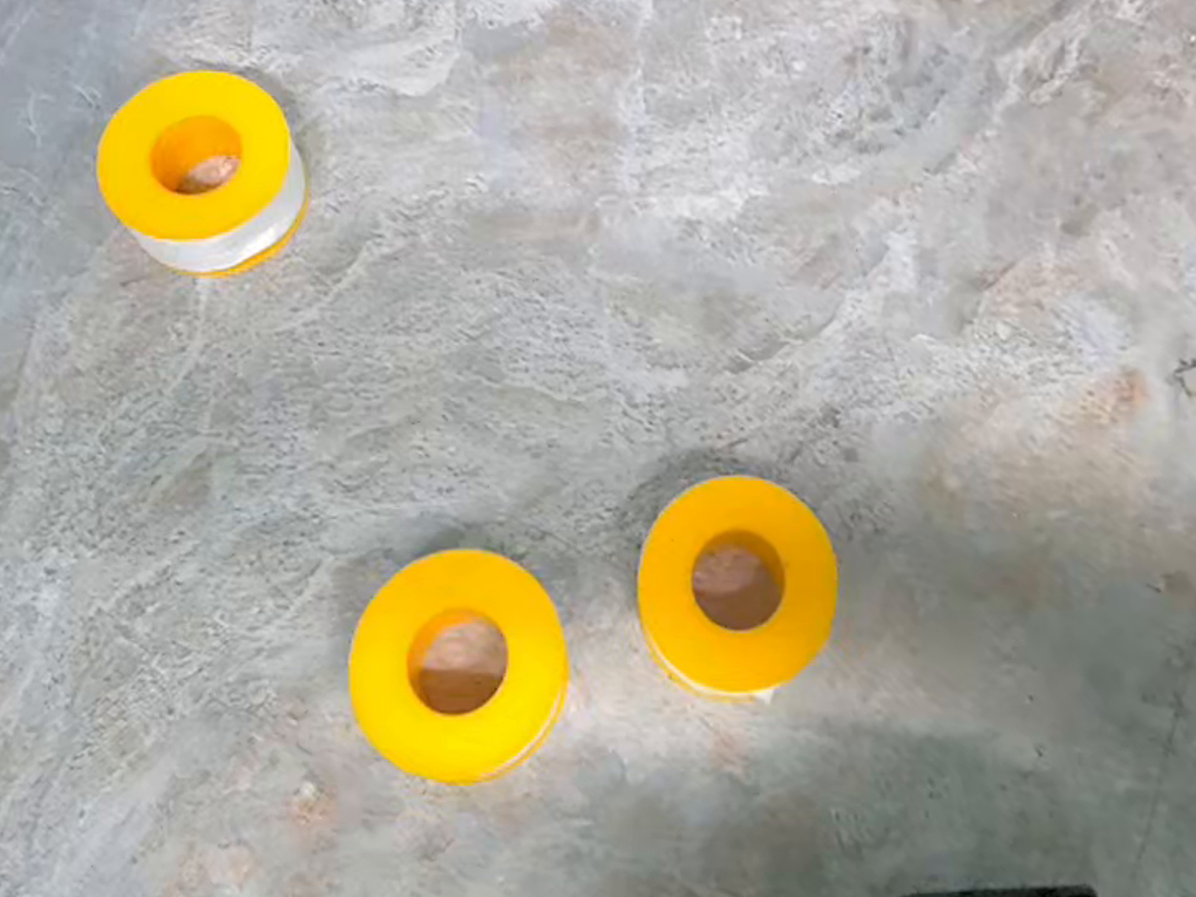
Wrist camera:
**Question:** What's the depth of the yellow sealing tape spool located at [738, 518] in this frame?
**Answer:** Approximately 0.334 metres.

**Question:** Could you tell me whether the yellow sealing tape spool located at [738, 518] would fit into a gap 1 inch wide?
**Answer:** No.

